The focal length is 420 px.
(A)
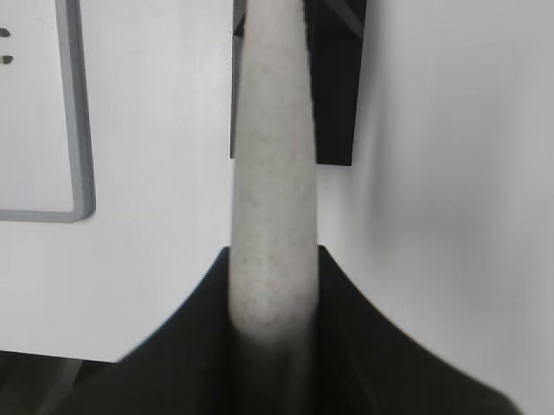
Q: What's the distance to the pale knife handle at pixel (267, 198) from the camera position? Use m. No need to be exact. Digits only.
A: 0.08
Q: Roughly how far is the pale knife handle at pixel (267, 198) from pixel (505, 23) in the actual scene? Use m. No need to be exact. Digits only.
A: 0.23
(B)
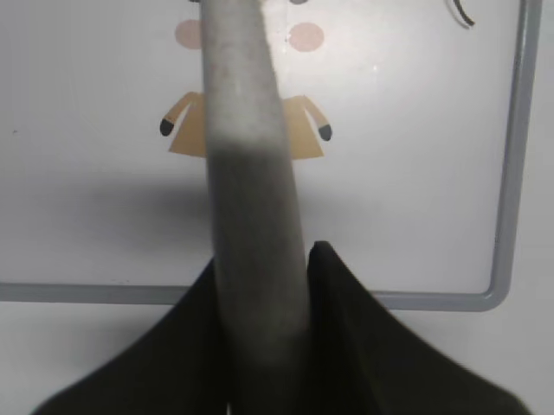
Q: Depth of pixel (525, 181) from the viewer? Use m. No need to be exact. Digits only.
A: 0.17
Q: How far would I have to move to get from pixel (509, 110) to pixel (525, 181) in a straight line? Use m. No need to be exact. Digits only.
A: 0.03
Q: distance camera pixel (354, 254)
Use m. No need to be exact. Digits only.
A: 0.18
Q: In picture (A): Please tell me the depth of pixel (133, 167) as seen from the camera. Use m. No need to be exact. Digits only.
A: 0.29
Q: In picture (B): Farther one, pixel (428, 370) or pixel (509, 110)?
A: pixel (509, 110)
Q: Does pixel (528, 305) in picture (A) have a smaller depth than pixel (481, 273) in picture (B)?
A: no
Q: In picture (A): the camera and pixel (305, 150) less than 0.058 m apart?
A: no
